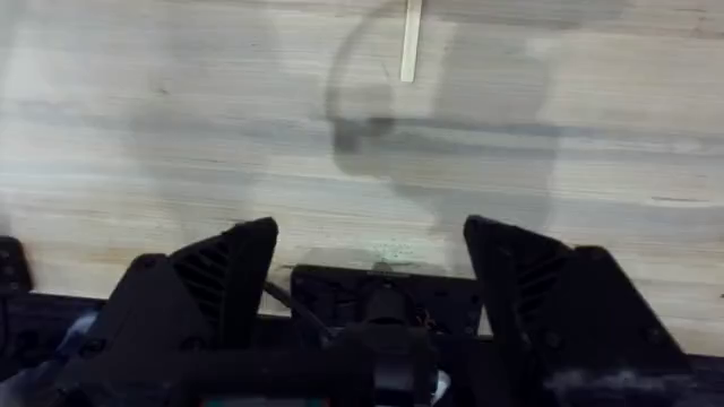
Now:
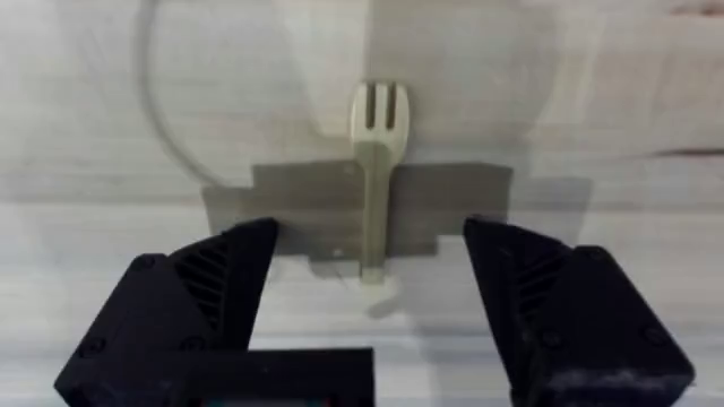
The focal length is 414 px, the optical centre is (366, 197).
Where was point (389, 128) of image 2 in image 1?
out of view
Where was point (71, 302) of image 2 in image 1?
[216, 82]
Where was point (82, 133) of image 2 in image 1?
out of view
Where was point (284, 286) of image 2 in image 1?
[350, 78]
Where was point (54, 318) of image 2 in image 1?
[203, 95]
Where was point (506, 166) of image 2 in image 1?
out of view
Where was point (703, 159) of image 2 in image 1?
out of view
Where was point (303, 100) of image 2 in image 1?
out of view
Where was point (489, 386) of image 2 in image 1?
[483, 182]
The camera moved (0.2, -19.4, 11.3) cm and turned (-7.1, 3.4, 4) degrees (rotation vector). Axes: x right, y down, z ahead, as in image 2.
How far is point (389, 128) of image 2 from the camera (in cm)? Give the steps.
In image 1: out of view, so can't triangulate
Estimated depth ≈ 18.1 cm
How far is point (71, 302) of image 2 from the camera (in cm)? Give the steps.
In image 1: (216, 82)
Lens distortion: small
With the camera's turn undone = (216, 82) rotated by (7.1, -3.4, -4) degrees = (170, 33)
Parallax in y = 33 - 302 = -269 px
Pixels from centre = 33 - 197 = -164 px
Depth = (focal length * move down - pixels from centre * move ahead) / parallax = (414 * (-19.4) - (-164) * 11.3) / (-269) = (-8031.6 - (-1853.2)) / (-269) = -6178.4 / (-269) = 23.0 cm
